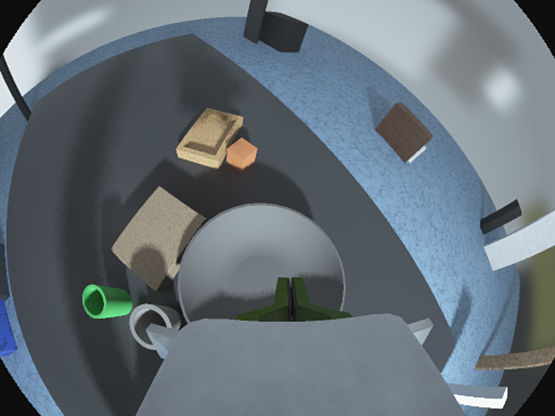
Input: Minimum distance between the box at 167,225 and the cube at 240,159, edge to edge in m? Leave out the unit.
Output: 0.10
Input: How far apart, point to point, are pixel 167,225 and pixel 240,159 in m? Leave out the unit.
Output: 0.14
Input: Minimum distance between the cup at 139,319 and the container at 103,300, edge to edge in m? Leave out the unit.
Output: 0.03
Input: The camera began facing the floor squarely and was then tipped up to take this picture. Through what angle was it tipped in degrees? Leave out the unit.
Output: 28
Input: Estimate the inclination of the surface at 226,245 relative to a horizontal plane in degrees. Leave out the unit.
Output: 34
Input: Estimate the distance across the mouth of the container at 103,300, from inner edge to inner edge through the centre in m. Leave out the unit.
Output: 0.03
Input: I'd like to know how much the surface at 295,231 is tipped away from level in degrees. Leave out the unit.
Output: 47
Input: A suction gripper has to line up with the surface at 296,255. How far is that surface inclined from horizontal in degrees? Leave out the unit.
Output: 29
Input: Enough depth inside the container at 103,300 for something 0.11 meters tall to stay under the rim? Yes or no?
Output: no
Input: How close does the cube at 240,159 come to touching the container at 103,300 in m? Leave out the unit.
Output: 0.24
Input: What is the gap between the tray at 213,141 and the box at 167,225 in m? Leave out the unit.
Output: 0.07
